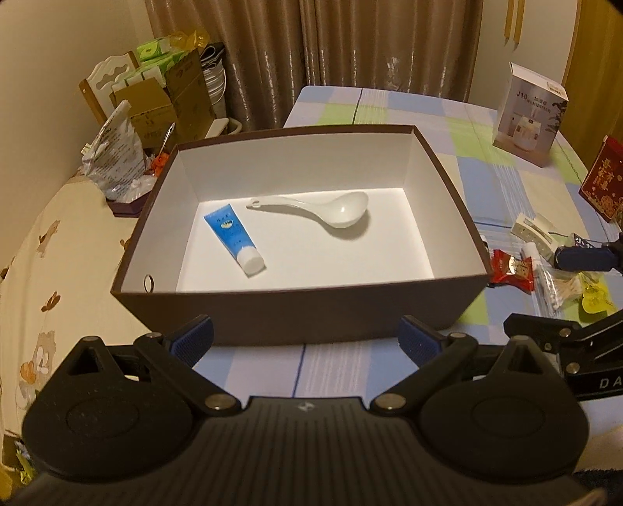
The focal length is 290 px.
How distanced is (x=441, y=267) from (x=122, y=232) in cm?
93.7

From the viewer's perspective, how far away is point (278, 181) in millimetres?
431

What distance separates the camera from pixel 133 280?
0.26m

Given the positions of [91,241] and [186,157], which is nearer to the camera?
[186,157]

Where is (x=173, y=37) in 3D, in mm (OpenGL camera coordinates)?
(-633, 998, -1000)

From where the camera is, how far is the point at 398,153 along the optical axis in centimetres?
39.2

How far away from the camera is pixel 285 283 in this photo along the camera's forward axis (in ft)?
1.17

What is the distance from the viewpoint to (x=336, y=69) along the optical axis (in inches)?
55.16

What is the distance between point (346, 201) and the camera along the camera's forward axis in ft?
1.33

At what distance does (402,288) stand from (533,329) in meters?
0.11

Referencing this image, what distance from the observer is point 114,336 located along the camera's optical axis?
0.61m

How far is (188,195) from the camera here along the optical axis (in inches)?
16.24

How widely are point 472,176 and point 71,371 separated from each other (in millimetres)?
576

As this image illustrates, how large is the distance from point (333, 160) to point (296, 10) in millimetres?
1293

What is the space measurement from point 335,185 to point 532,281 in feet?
1.08

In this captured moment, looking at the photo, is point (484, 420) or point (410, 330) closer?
point (484, 420)

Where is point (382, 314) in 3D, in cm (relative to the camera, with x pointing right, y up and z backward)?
(7.0, -6.1, -25.5)

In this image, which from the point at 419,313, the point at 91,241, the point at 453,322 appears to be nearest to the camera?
the point at 419,313

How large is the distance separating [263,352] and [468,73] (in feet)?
5.68

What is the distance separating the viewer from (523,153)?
0.48m

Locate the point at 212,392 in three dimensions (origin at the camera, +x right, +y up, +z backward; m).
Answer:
(-0.023, -0.036, -0.063)

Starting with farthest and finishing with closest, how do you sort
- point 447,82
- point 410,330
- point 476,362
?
1. point 447,82
2. point 410,330
3. point 476,362

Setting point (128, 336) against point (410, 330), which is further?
point (128, 336)
